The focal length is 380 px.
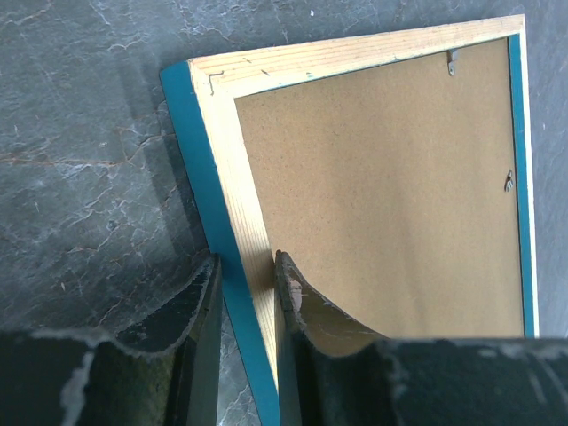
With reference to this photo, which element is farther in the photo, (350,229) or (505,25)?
(505,25)

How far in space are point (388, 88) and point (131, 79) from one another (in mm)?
140

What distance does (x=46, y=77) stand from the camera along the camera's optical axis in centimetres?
10.6

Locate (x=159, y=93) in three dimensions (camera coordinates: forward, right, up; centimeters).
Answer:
(13.1, -4.4, 4.2)

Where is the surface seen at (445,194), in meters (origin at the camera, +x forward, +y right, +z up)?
(0.271, 0.110, 0.012)

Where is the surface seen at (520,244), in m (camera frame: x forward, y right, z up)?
(0.394, 0.231, -0.031)

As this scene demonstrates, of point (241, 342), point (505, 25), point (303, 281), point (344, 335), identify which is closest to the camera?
point (344, 335)

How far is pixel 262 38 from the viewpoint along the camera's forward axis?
0.16 metres

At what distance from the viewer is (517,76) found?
13.55 inches

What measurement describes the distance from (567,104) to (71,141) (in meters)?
0.62

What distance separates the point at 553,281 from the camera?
53.6 centimetres

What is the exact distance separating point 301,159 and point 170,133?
0.06m

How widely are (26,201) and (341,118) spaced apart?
0.14 m

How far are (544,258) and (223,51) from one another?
0.50 meters

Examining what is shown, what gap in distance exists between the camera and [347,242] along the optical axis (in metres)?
0.20

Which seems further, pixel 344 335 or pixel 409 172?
pixel 409 172

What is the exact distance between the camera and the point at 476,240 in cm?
31.5

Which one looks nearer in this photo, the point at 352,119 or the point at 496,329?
the point at 352,119

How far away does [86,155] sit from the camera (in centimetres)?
11.5

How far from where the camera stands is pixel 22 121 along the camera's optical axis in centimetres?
10.3

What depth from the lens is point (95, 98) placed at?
0.12 meters

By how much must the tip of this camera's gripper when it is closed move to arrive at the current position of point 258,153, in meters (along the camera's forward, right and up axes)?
(0.002, 0.004, 0.042)

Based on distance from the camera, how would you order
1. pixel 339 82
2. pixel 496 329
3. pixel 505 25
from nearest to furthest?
1. pixel 339 82
2. pixel 505 25
3. pixel 496 329

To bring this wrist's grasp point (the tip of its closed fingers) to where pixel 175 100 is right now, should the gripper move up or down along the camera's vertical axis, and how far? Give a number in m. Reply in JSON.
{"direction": "up", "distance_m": 0.057}

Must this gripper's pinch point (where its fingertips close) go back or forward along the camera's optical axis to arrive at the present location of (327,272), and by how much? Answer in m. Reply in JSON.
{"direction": "forward", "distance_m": 0.038}

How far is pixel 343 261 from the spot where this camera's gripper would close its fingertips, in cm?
6.3

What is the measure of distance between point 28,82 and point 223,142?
0.195 ft
